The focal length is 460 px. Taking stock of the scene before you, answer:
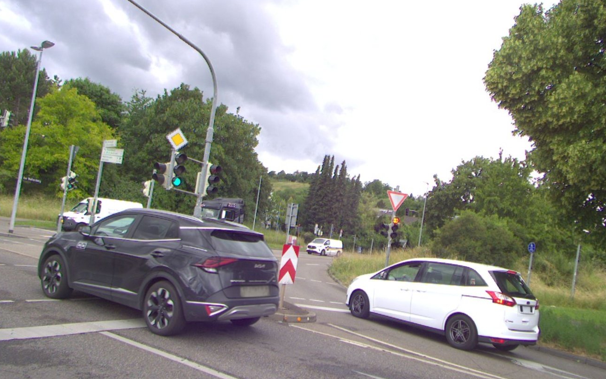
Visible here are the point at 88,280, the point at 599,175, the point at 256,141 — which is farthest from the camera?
the point at 256,141

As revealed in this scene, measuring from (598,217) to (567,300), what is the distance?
46.1 ft

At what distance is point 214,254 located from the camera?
5842 millimetres

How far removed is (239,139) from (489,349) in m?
55.0

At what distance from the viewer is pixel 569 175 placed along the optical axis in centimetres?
1001

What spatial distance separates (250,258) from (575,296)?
23.6 m

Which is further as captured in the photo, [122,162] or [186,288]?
[122,162]

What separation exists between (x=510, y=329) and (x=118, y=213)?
31.3 metres

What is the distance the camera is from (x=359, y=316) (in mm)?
10478

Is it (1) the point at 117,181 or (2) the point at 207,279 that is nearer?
(2) the point at 207,279

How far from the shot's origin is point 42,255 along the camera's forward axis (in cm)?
1351

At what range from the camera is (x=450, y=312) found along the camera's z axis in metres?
8.62

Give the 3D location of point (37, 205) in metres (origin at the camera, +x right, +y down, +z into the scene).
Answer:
(-23.95, 1.48, 42.40)

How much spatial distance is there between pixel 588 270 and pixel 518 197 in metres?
7.03

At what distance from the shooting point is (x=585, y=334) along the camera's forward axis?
1022 cm

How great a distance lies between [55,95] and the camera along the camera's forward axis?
164ft

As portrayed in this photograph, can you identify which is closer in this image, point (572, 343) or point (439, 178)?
point (572, 343)

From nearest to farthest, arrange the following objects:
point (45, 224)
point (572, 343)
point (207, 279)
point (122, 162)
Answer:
1. point (207, 279)
2. point (572, 343)
3. point (122, 162)
4. point (45, 224)

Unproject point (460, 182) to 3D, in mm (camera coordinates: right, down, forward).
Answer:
(15320, -664, 44807)

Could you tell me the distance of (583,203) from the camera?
11.5 metres

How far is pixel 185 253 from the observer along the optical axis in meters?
6.03

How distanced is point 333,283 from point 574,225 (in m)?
10.3

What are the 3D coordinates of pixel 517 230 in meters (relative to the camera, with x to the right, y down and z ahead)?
(14.52, 2.67, 30.69)
